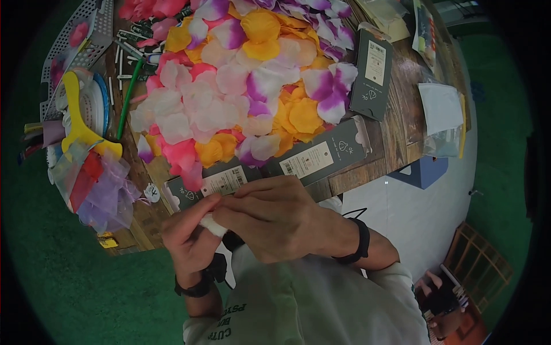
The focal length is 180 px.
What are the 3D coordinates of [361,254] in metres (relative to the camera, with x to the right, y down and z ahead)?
(0.124, 0.103, 0.198)

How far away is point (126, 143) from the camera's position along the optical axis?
24.3cm

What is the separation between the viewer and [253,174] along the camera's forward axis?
25.4cm

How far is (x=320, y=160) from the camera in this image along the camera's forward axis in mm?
247

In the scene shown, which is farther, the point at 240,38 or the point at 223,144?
the point at 223,144

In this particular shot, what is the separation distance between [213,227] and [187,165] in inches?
4.28

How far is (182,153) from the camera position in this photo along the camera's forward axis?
0.718 ft

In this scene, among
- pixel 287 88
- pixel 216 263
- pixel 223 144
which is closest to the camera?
pixel 287 88

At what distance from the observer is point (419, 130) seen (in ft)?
0.806

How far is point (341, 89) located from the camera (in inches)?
8.22

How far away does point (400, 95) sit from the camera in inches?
8.85

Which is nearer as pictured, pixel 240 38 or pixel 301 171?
pixel 240 38

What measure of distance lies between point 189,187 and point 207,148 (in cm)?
6.3

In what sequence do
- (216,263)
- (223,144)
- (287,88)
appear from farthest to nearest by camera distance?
(216,263) → (223,144) → (287,88)

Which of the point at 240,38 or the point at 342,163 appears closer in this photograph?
the point at 240,38

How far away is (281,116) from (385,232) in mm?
1548

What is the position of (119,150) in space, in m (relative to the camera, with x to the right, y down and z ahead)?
(-0.274, -0.049, 0.234)

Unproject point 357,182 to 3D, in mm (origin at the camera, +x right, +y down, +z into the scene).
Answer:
(154, 8, 279)

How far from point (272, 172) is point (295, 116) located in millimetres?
84

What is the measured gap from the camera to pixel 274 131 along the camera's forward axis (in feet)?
0.778

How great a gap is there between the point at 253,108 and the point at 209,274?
0.260 meters

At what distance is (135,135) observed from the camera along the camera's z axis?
0.780 ft

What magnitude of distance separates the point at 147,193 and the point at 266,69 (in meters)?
0.290
